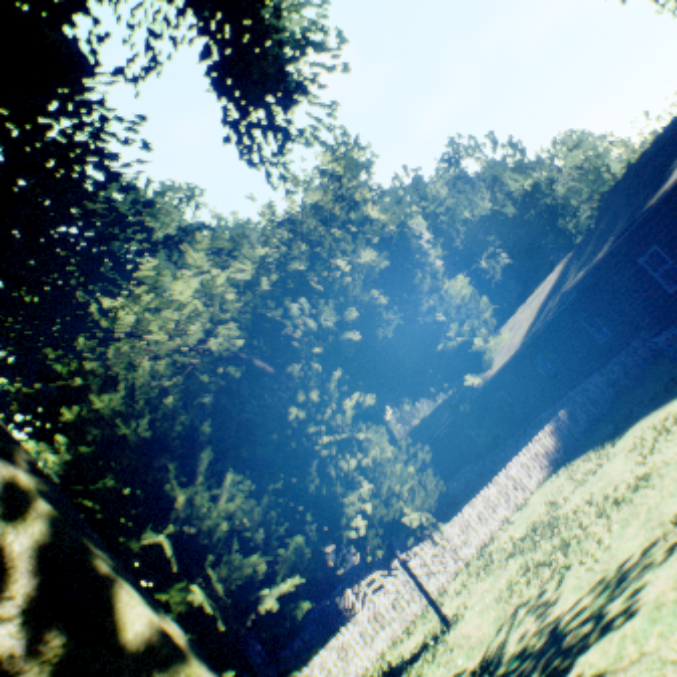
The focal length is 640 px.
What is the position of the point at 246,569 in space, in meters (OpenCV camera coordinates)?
(-3.55, 9.49, 30.02)

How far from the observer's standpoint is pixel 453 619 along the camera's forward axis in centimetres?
1594

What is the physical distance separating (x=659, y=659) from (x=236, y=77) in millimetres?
17519

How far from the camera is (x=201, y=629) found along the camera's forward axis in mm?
30725

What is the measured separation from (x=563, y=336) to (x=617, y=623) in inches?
973

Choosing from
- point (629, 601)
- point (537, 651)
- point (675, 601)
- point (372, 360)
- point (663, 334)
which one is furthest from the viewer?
point (372, 360)

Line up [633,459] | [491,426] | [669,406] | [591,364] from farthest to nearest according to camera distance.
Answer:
[491,426] → [591,364] → [669,406] → [633,459]

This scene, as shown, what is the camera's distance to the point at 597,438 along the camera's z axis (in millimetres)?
21443

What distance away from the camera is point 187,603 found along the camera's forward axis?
1164 inches

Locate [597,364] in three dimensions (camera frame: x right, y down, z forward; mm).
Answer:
(12858, 1291, 30587)

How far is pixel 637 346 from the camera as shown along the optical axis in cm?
2627

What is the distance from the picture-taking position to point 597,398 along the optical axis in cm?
2465

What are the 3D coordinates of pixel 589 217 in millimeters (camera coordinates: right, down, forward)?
(22279, -10624, 53292)

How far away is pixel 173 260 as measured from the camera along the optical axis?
55313mm

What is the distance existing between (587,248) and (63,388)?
25.6 meters

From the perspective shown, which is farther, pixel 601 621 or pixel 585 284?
pixel 585 284

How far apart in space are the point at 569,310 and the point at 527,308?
7.42 meters

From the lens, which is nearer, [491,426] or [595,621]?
[595,621]

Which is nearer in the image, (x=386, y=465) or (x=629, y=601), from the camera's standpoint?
(x=629, y=601)

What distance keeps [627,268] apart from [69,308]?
1729 cm

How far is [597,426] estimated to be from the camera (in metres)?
23.8

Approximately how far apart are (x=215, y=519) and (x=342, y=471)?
1710 centimetres

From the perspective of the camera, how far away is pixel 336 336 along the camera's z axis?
115 ft
